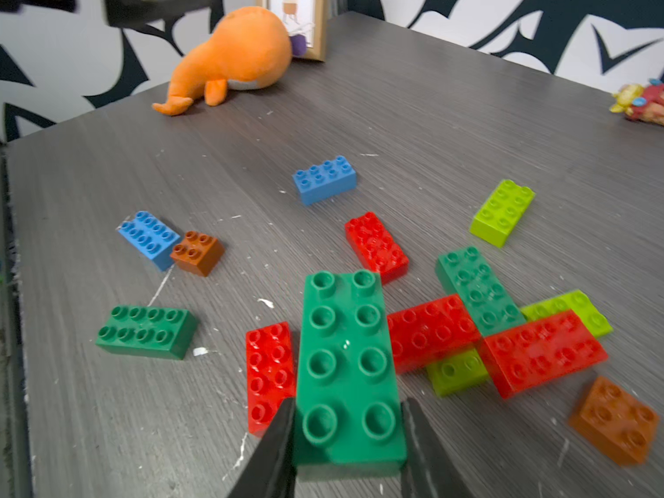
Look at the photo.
> Would you mind estimating how wide the dark green oblong studded brick near (347,343) is? (in metres) Roughly is fine.
0.03 m or so.
> Looking at this photo, what's the depth of the pinwheel near (540,351)? (in metres) Roughly is fine.
I'd estimate 0.18 m.
> How far does the camera sit from the dark green oblong studded brick near (347,343)? (in metres) Roughly is fine.
It's 0.10 m away.
> Tell me how far it is between the pinwheel near (540,351) and the dark green oblong studded brick near (347,343). (in metres) Roughly is fine.
Approximately 0.15 m.
